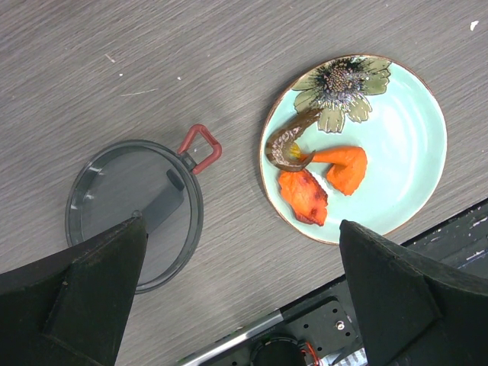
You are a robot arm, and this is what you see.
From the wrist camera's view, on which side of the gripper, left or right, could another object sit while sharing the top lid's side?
left
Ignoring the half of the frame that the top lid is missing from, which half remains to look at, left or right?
left
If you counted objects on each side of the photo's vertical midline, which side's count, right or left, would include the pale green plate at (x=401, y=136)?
right
